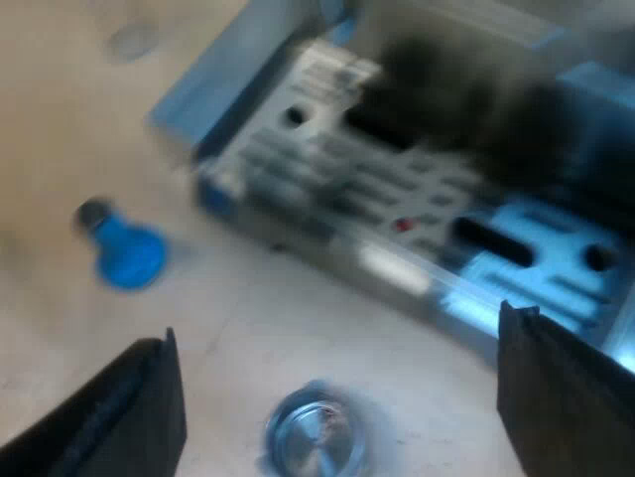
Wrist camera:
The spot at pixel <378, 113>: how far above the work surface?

It's 5.8 cm up.

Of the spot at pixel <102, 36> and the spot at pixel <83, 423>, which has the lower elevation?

The spot at pixel <102, 36> is lower.

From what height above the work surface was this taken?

It's 39.8 cm up.

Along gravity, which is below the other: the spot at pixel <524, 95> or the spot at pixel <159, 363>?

The spot at pixel <524, 95> is lower.

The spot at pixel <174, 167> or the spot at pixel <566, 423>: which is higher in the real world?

It's the spot at pixel <566, 423>.

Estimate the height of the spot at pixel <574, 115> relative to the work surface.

It's 9.0 cm up.

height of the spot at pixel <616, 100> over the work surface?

Its height is 11.1 cm.

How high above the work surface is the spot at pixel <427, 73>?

Its height is 7.7 cm.

